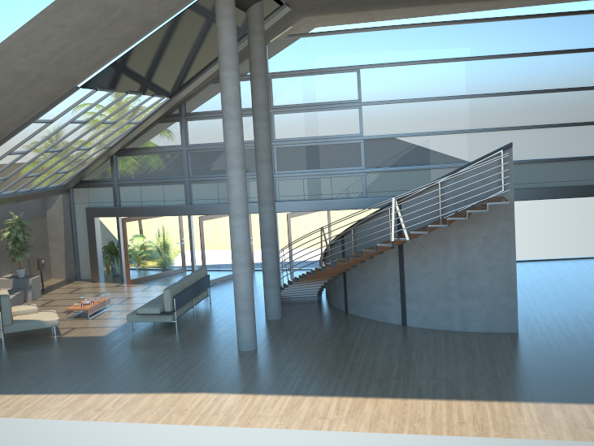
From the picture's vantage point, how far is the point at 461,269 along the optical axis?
14.2 metres

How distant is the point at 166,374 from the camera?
12577 mm

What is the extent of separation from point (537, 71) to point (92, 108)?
11.3 metres

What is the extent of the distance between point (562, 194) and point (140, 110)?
1102 centimetres

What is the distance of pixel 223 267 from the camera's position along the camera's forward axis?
20.7 metres

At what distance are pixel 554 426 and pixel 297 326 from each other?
6.57m

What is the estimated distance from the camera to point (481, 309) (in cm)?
1421

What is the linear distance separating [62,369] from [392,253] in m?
6.85

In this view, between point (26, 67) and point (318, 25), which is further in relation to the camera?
point (318, 25)

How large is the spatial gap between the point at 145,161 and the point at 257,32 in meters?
6.84

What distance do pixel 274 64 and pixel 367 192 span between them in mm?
4275

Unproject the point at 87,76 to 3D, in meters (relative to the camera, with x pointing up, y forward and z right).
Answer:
(2.81, 13.57, -4.03)

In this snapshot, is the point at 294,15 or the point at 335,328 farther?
the point at 294,15

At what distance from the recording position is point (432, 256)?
47.4ft

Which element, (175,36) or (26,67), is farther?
(175,36)

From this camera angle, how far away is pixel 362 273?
15.6 m

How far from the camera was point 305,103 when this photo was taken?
1931 cm

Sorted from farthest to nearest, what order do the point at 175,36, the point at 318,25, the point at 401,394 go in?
1. the point at 318,25
2. the point at 175,36
3. the point at 401,394

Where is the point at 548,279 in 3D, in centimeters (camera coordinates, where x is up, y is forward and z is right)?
(-143, 1869, 632)

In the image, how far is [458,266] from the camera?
46.7 ft

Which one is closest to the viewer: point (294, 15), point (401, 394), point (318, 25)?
point (401, 394)

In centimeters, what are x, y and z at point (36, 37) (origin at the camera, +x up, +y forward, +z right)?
(282, 1067, -395)

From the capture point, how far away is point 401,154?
19.2 meters
